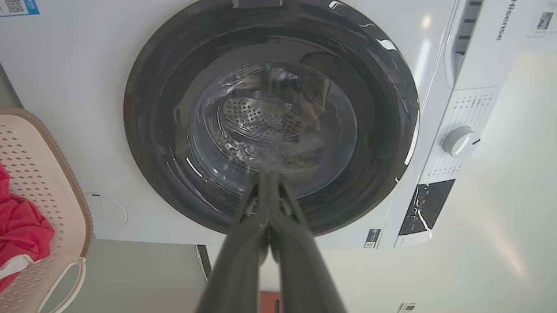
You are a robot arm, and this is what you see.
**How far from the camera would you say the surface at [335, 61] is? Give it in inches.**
17.4 inches

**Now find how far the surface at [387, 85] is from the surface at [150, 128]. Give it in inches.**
16.1 inches

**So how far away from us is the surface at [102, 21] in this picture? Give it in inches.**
17.1 inches

